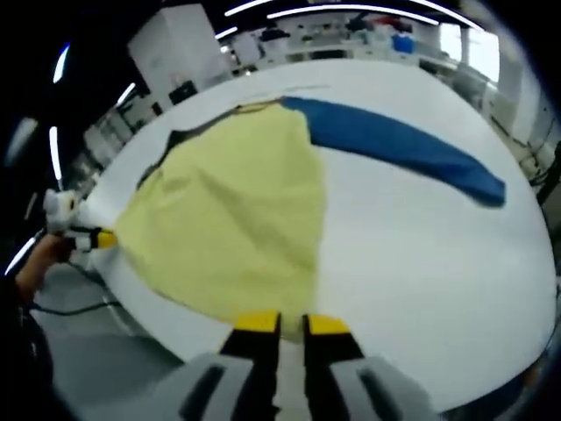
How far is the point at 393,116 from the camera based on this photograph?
0.759 feet

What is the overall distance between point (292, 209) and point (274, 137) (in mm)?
144

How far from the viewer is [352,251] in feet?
0.45

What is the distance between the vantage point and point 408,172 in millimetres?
165

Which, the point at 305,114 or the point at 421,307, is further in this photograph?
the point at 305,114

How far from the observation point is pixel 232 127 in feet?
1.05

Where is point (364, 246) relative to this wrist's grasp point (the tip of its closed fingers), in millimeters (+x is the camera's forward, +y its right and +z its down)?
(10, 50, -39)

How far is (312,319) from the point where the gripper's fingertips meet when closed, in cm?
2.8

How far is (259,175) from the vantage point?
21.0 centimetres

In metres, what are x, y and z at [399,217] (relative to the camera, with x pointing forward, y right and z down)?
(0.142, 0.099, -0.008)

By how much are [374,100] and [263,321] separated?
1.326 ft

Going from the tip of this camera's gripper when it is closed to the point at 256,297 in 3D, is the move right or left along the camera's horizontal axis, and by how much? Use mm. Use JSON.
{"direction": "left", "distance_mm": 35}

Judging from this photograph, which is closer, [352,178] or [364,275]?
[364,275]

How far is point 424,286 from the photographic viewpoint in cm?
10.6

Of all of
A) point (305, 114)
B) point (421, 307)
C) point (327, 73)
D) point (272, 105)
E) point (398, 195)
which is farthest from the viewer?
point (327, 73)

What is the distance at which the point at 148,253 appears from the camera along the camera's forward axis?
0.19m

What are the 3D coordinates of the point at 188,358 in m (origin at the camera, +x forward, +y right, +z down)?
(0.116, -0.089, 0.119)

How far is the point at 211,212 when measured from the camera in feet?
0.65

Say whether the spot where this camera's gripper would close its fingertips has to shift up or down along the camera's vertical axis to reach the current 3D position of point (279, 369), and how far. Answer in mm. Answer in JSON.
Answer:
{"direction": "down", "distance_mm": 47}

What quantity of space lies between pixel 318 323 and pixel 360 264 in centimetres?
5.9

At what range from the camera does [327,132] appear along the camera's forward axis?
23.2 centimetres

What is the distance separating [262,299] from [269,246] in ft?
0.15

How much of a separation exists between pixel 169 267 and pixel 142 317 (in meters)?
0.08

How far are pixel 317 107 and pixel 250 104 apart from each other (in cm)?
19.1

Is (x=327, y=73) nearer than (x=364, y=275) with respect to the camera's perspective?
No

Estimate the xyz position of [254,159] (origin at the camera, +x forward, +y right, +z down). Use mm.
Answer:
(234, -44, -91)

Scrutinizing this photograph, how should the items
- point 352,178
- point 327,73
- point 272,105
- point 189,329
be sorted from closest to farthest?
1. point 189,329
2. point 352,178
3. point 272,105
4. point 327,73
